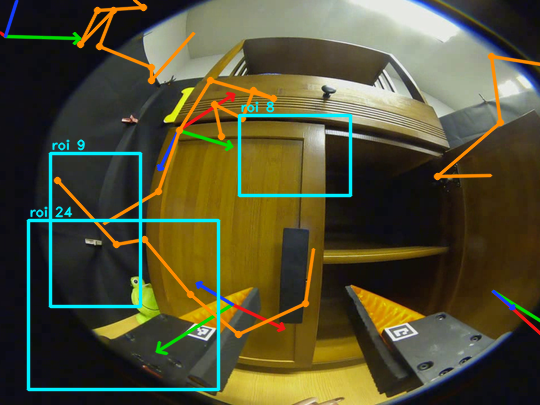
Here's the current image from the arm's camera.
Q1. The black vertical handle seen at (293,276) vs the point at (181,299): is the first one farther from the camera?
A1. nope

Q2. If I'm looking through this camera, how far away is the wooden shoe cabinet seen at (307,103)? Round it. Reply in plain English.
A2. The wooden shoe cabinet seen at (307,103) lies at roughly 25 cm from the camera.

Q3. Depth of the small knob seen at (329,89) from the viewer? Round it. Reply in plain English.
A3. The small knob seen at (329,89) is at a depth of 23 cm.

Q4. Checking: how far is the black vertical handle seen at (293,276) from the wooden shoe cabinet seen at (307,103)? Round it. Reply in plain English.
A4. The distance separating the black vertical handle seen at (293,276) and the wooden shoe cabinet seen at (307,103) is roughly 29 cm.

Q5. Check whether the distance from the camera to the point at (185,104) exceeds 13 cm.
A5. yep

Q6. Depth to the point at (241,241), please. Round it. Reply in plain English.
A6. The depth of the point at (241,241) is 23 cm.

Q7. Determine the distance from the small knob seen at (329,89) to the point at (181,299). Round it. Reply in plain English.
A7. Measured point to point, the small knob seen at (329,89) and the point at (181,299) are 45 cm apart.

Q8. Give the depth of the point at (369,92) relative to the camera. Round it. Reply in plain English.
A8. The point at (369,92) has a depth from the camera of 25 cm.

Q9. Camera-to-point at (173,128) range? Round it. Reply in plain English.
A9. The scene depth at the point at (173,128) is 26 cm.

